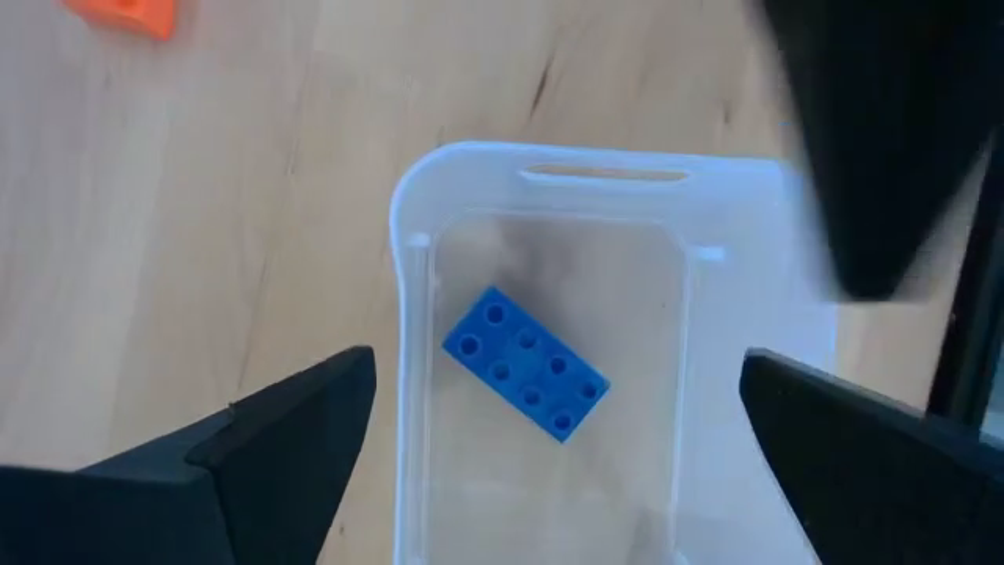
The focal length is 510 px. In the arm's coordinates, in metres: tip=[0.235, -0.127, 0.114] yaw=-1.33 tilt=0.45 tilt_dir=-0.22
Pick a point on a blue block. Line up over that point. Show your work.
Blue block: pixel (526, 364)
Where the gripper would land: (486, 348)
Gap right in the image ≈ 0.016 m
Gap up in the image ≈ -0.007 m
Image right, in the arm's axes = (cos(yaw), sin(yaw)) = (cos(-1.33), sin(-1.33)) = (0.238, -0.971)
Image up, in the arm's axes = (-sin(yaw), cos(yaw)) = (0.971, 0.238)
Move = gap right · image right + gap up · image up = 0.016 · (0.238, -0.971) + (-0.007) · (0.971, 0.238) = (-0.003, -0.017) m
Target = tip + move = (0.235, -0.127) + (-0.003, -0.017) = (0.232, -0.144) m
Length of the move = √((-0.003)² + (-0.017)²) = 0.017 m
Lined up already (within 0.02 m)? 0.017 < 0.02, so yes
